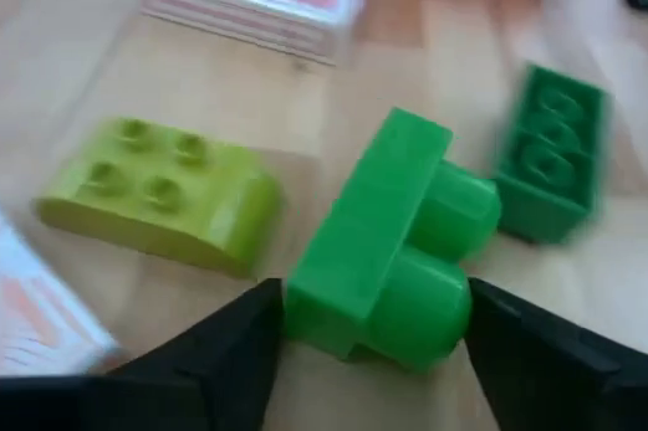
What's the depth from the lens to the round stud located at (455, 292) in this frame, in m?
approximately 0.089 metres
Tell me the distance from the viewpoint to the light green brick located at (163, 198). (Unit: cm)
approximately 10.1 centimetres
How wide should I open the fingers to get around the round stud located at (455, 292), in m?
approximately 0.021 metres
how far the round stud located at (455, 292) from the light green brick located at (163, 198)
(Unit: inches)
approximately 2.9 inches
